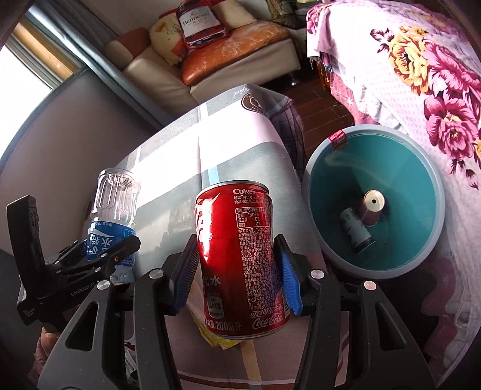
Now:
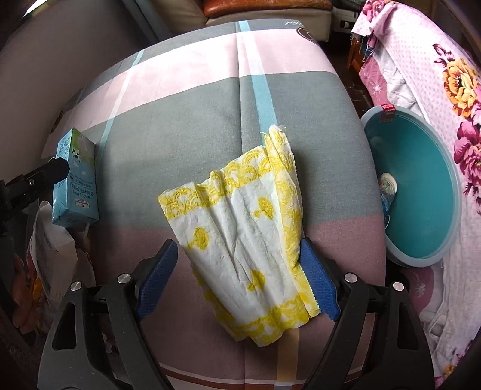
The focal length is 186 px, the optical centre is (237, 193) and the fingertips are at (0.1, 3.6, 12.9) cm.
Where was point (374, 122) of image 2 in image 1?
[328, 155]
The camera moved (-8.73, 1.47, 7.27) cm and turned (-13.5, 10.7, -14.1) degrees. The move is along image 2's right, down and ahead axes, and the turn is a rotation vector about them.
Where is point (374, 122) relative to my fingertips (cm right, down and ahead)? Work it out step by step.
Same point in image 1: (328, 155)
Lens distortion: too large to triangulate
Estimated depth ≈ 19.9 cm
Right of the camera ≈ 19.7 cm
Down from the camera ≈ -10.2 cm
Offset = (right, down, depth) - fingertips = (19.7, -10.2, 19.9) - (0.1, 3.6, 12.9) = (19.6, -13.8, 7.0) cm
Is that point where the fingertips would close? no
